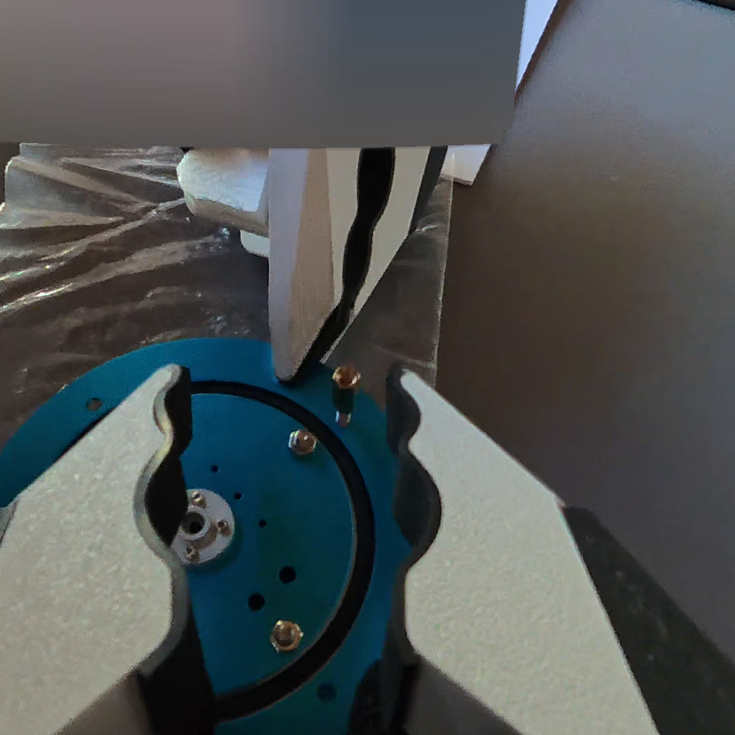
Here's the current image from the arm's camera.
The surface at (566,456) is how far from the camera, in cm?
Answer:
19.9 centimetres
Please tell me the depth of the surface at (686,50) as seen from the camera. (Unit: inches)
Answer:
12.4 inches
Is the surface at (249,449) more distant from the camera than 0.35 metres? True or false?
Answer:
False
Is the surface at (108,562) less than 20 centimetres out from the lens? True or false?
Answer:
True
